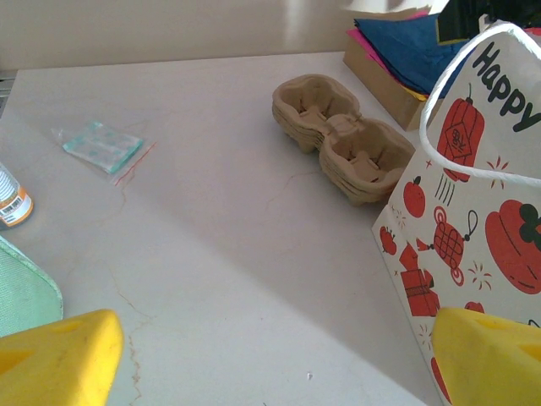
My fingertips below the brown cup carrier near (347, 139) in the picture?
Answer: yes
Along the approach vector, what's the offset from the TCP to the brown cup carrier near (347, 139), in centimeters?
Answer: ~34.7 centimeters
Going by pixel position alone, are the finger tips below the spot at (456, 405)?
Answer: no
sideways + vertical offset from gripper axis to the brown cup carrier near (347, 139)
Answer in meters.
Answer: right 0.092 meters, then down 0.039 meters
